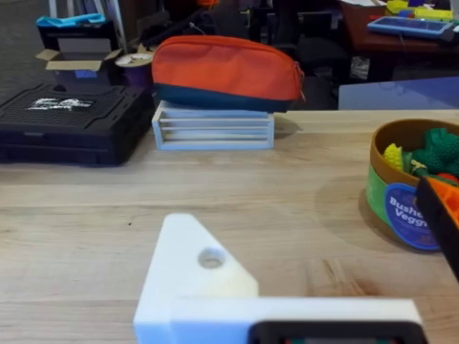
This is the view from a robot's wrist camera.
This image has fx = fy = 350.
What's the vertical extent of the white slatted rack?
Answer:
5.2 centimeters.
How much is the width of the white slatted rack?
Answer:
6.1 centimeters.
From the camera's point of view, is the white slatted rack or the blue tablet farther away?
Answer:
The blue tablet.
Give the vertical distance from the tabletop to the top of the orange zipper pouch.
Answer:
14.5 centimeters.
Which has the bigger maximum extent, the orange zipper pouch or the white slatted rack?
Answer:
The orange zipper pouch.
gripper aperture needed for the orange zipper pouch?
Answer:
10.6 centimeters.
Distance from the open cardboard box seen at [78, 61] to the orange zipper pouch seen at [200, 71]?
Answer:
276.0 centimeters.
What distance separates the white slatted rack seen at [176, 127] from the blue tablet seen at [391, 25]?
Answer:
128.4 centimeters.
